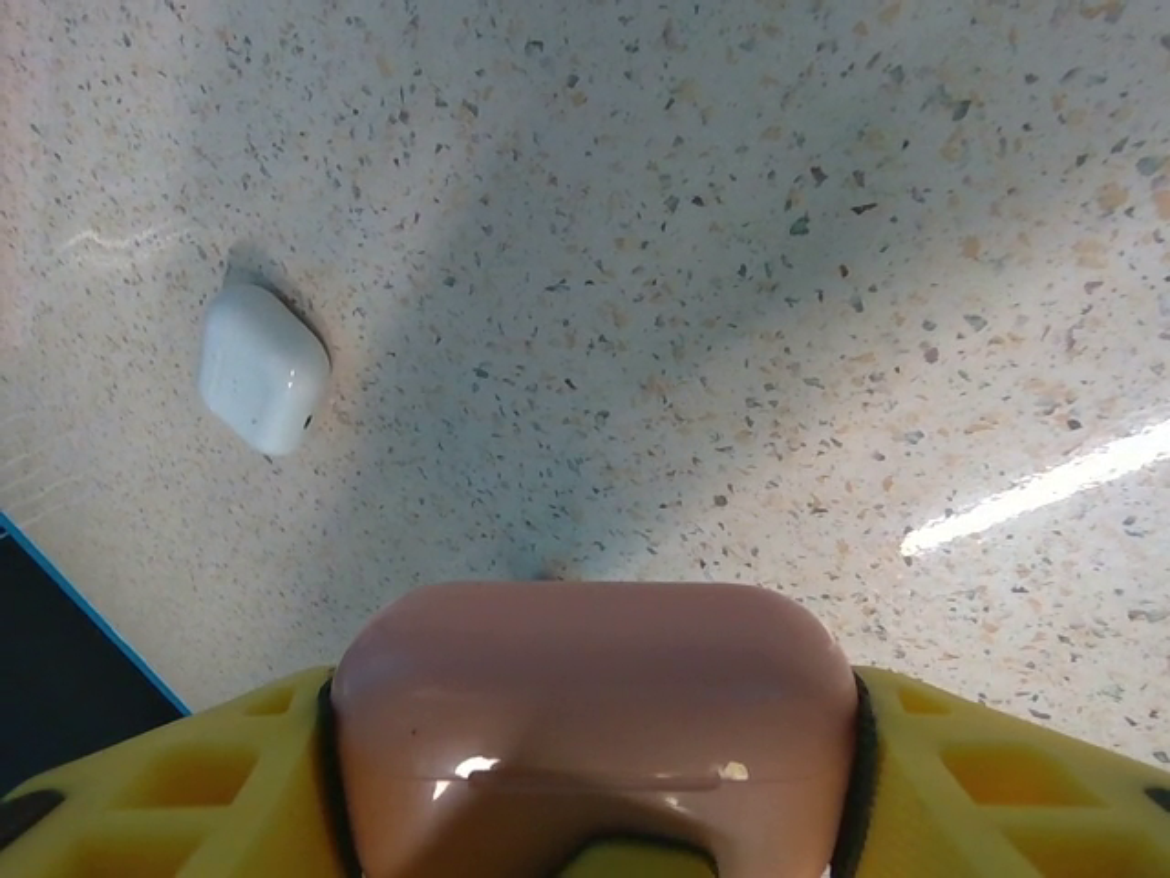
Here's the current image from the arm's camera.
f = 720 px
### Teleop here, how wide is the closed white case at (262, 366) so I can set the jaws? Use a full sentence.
For the closed white case at (262, 366), the width is 45 millimetres.

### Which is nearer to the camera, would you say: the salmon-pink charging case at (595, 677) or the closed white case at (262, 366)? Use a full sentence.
Of the salmon-pink charging case at (595, 677) and the closed white case at (262, 366), the one in front from the camera's view is the salmon-pink charging case.

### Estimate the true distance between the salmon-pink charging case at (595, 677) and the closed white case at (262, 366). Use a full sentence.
From the salmon-pink charging case at (595, 677) to the closed white case at (262, 366) it is 188 millimetres.

